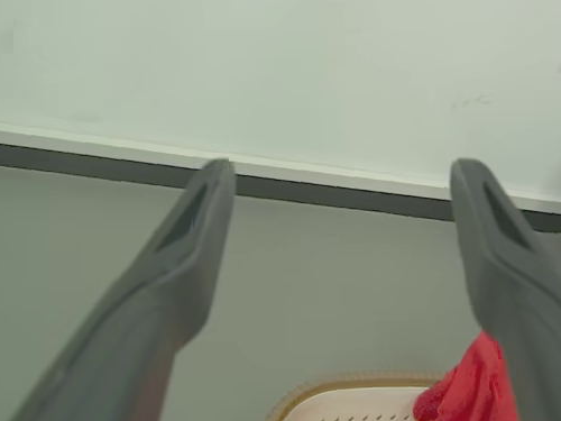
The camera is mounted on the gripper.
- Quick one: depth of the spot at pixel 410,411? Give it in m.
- Approx. 0.482 m.
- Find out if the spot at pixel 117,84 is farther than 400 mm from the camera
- Yes.
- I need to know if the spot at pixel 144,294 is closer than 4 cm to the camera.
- No.
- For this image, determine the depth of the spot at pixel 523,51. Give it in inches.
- Approx. 24.6 in.
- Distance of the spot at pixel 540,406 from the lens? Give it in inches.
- Approx. 2.7 in.
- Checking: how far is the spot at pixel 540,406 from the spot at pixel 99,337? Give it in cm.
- Approx. 6.0 cm.
